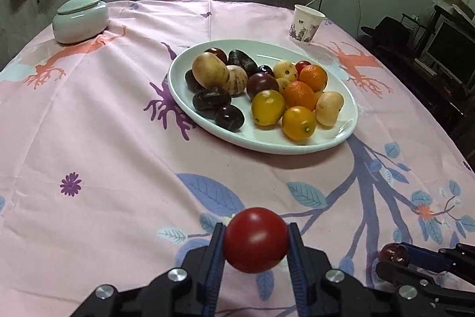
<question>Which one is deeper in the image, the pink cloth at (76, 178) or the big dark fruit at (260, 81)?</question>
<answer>big dark fruit</answer>
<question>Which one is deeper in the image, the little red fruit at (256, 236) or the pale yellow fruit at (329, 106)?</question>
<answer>pale yellow fruit</answer>
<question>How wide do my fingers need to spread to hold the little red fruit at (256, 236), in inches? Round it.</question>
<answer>1</answer>
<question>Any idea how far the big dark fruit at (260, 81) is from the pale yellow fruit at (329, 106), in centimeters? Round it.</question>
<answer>9</answer>
